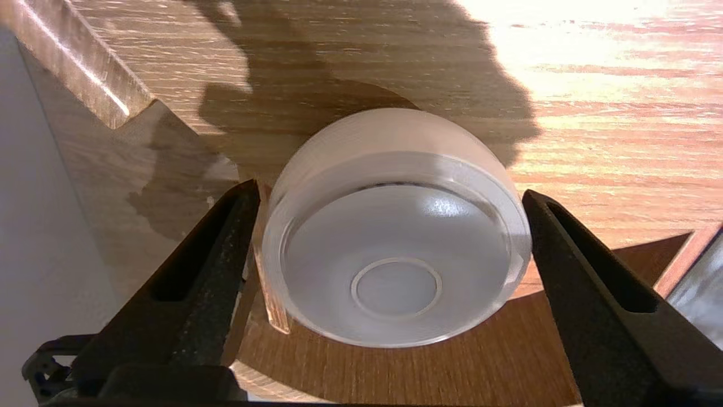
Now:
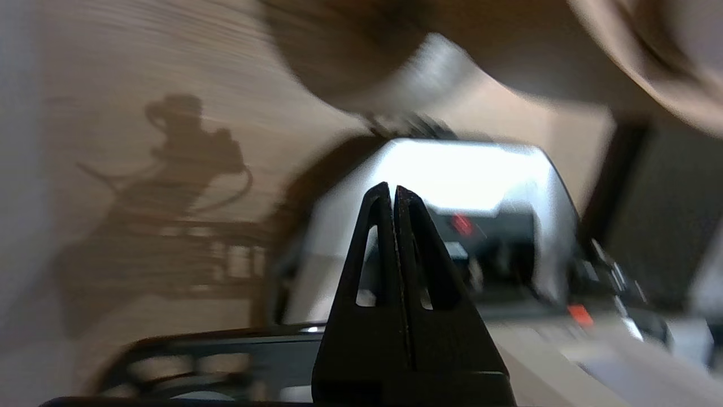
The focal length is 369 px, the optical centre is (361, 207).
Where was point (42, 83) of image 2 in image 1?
[20, 61]
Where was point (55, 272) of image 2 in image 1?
[83, 221]
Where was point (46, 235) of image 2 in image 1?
[65, 193]
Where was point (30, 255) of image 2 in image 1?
[54, 212]
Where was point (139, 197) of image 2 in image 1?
[134, 159]
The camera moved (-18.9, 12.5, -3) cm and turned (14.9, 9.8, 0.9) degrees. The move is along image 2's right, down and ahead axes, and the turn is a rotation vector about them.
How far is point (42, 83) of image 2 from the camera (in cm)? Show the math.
In image 1: (20, 61)
Lens distortion: small
With the camera's turn undone = (20, 61) rotated by (-14.9, -9.8, -0.9) degrees = (-89, 153)
Shift in x = -89 − 42 = -131 px
Pixels from centre = -89 − 361 = -450 px
Depth = (focal length × move right − pixels from centre × move ahead) ÷ shift = (369 × (-18.9) − (-450) × (-3)) ÷ (-131) = (-6974.1 − 1350) ÷ (-131) = -8324.1 ÷ (-131) = 63.5 cm
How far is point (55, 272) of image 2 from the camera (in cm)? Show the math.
In image 1: (83, 221)
Lens distortion: small
With the camera's turn undone = (83, 221) rotated by (-14.9, -9.8, -0.9) degrees = (-50, 338)
Shift in x = -50 − 55 = -105 px
Pixels from centre = -50 − 361 = -411 px
Depth = (focal length × move right − pixels from centre × move ahead) ÷ shift = (369 × (-18.9) − (-411) × (-3)) ÷ (-105) = (-6974.1 − 1233) ÷ (-105) = -8207.1 ÷ (-105) = 78.2 cm
